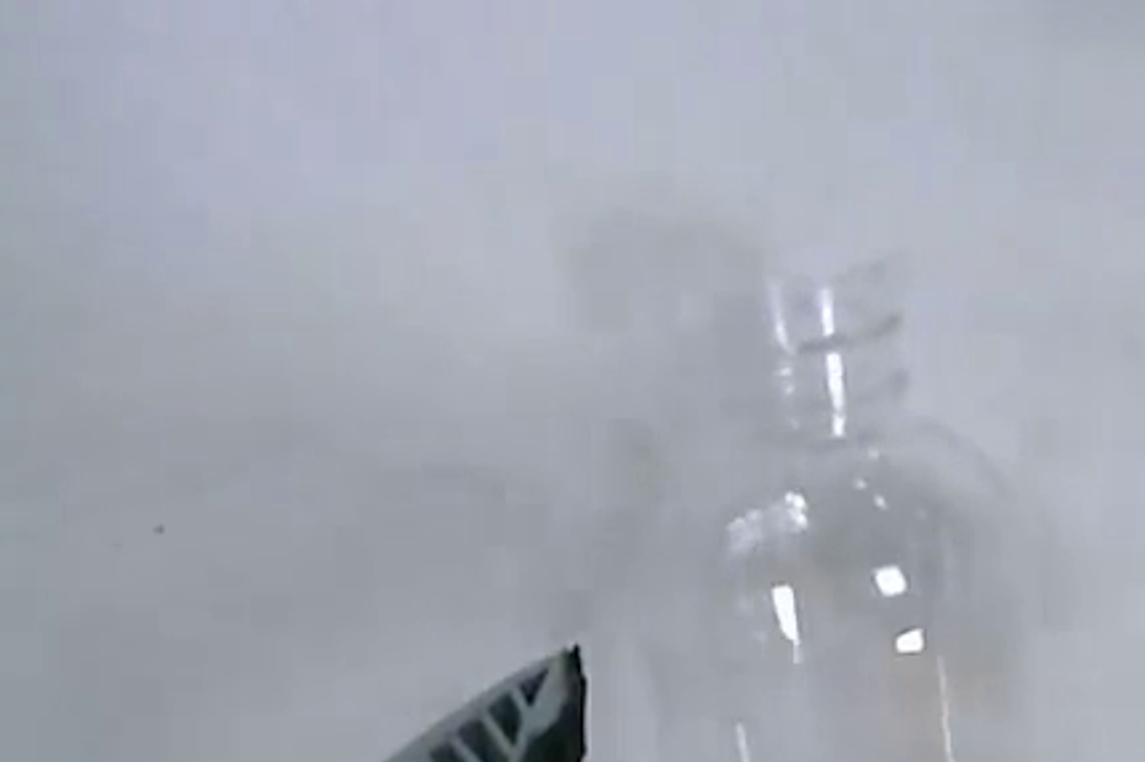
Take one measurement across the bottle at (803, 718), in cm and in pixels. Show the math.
Actual span ≈ 4.8 cm
Opposite edges: (642, 736), (1016, 696)
Apparent span = √((1016 - 642)² + (736 - 696)²) = 376 px
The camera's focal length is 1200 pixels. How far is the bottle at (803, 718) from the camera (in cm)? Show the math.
Distance from the camera = focal length × actual span / apparent span = 1200 × 4.8 / 376 = 15.3 cm
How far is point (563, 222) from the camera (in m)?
0.142
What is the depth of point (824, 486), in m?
0.147
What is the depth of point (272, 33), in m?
0.141
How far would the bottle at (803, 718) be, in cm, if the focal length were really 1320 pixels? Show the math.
Distance from the camera = focal length × actual span / apparent span = 1320 × 4.8 / 376 = 16.9 cm
